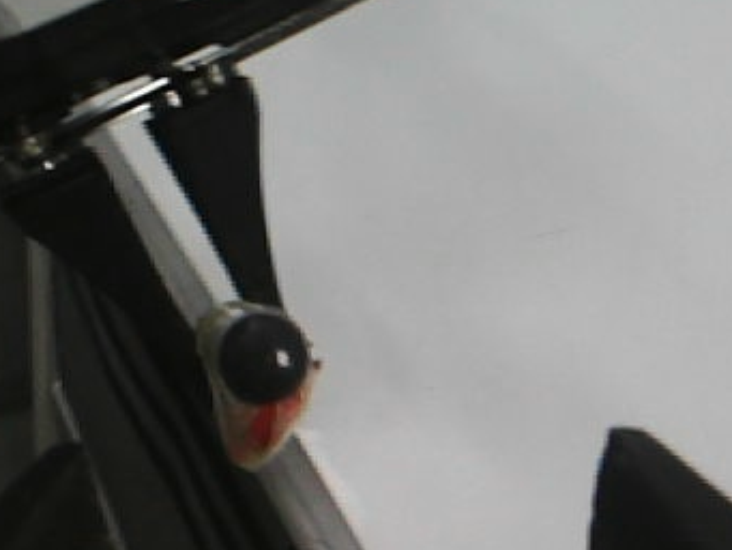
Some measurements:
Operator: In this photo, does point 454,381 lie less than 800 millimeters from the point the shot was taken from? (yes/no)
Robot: Yes
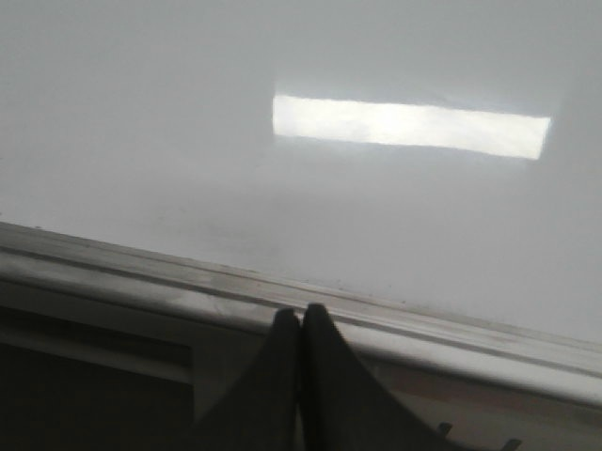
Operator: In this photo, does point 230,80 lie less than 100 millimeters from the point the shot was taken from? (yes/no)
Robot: No
